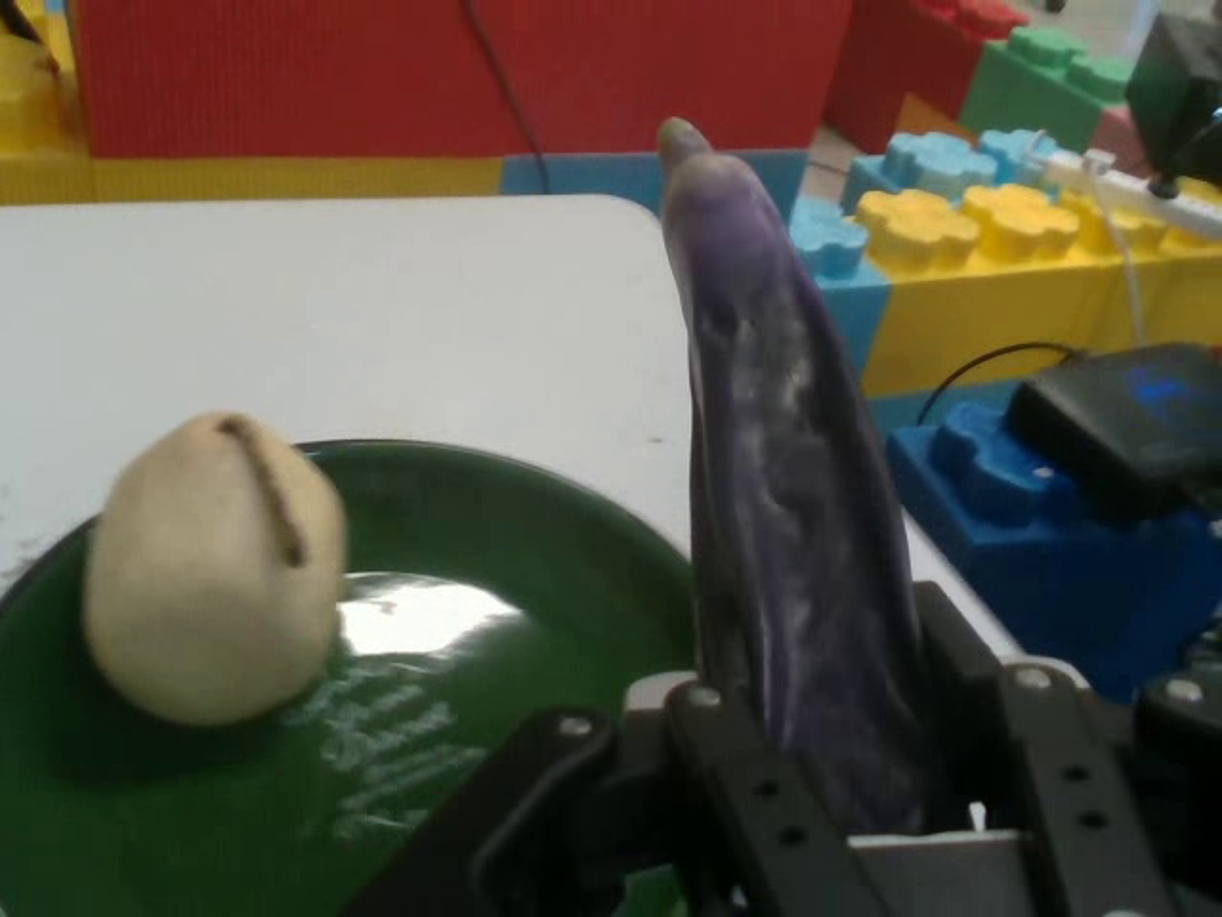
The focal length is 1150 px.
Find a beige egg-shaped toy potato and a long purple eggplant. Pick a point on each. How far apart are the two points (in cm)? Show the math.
Beige egg-shaped toy potato: pixel (214, 577), depth ≈ 29.9 cm
Long purple eggplant: pixel (799, 549), depth ≈ 16.6 cm
Difference across the image ≈ 13.0 cm
Depth difference = 29.9 - 16.6 = 13.3 cm
Total distance = √(difference across the image² + depth difference²) = √(13.0² + 13.3²) = 18.6 cm
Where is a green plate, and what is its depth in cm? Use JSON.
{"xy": [510, 593], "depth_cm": 39.8}
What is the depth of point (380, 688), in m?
0.361
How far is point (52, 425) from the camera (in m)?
0.439
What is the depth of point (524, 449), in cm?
47.6
